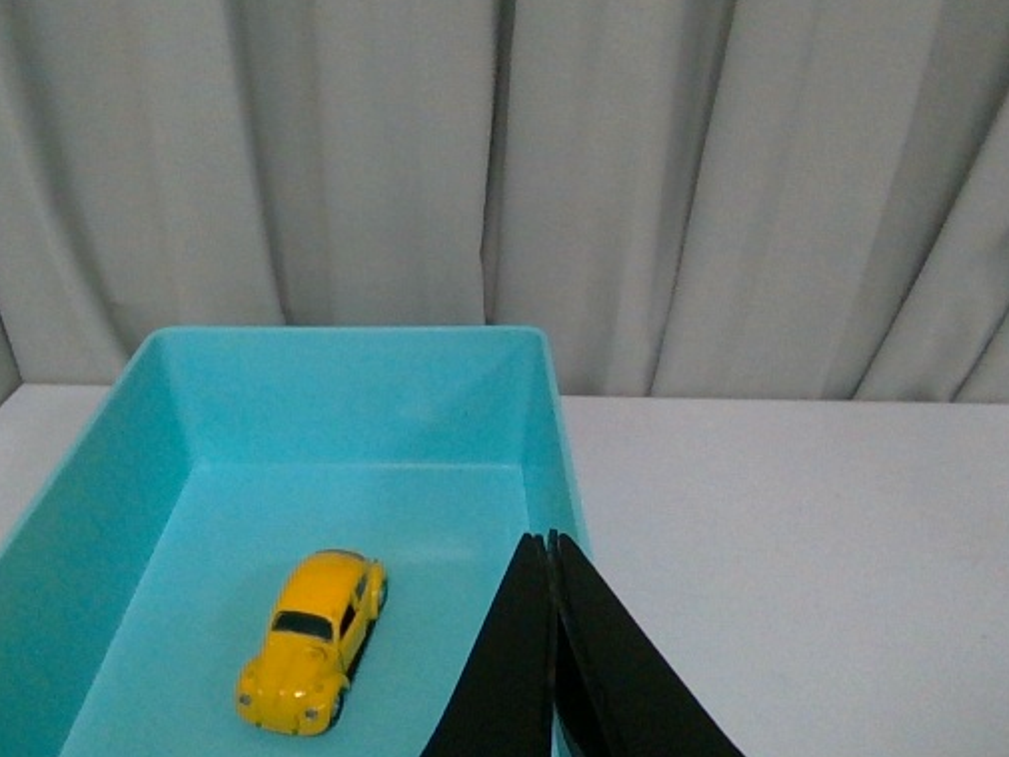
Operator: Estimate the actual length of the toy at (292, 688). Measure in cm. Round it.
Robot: 9 cm
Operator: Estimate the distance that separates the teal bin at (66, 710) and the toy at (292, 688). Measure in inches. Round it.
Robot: 4 in
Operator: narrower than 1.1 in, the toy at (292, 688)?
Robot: no
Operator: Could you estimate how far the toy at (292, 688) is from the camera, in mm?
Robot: 339 mm
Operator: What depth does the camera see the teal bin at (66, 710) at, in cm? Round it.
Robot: 35 cm
